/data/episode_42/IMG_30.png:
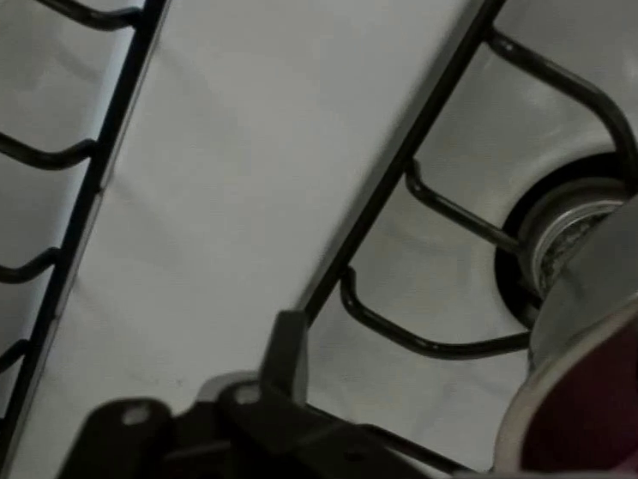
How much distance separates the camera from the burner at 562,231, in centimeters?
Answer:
27.6 cm.
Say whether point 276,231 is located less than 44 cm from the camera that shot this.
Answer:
Yes.
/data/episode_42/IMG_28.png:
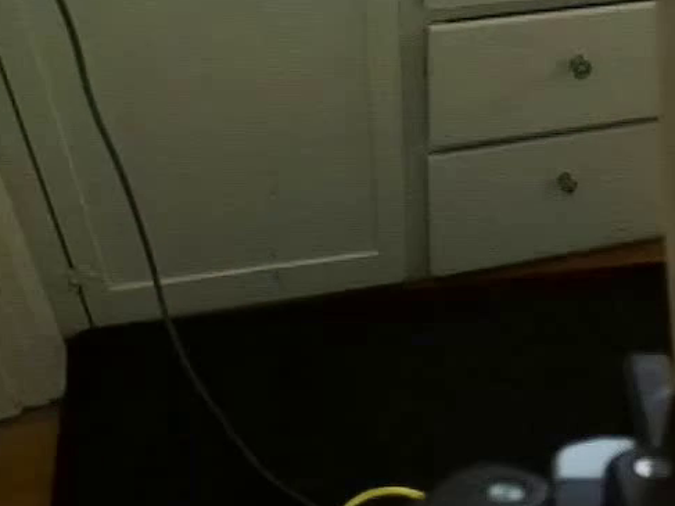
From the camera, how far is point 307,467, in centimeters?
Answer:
143.7 cm.
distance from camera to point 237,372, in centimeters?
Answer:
158.3 cm.
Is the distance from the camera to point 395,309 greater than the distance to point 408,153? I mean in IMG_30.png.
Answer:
Yes.
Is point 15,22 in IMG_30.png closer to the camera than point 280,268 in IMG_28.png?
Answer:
Yes.
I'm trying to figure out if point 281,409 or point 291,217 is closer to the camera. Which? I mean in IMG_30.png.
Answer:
Point 281,409.
